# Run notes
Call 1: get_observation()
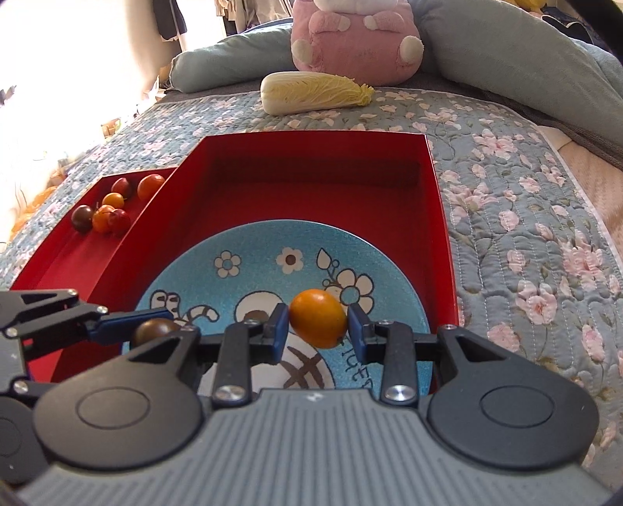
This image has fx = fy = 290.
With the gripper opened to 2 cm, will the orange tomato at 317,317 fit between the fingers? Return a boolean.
false
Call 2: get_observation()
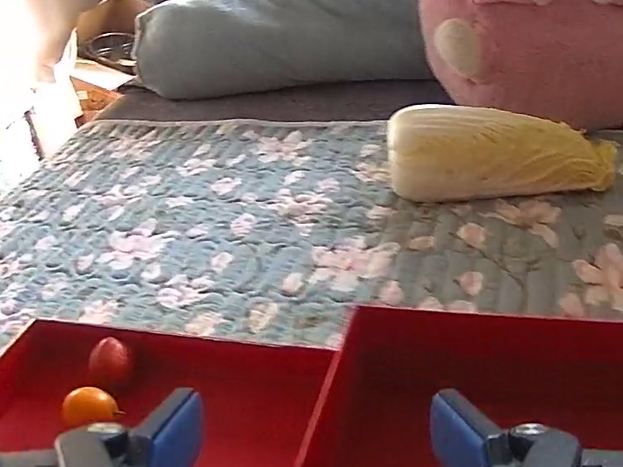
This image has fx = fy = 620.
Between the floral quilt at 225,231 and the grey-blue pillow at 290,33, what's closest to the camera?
In this photo, of the floral quilt at 225,231 and the grey-blue pillow at 290,33, the one closer to the camera is the floral quilt.
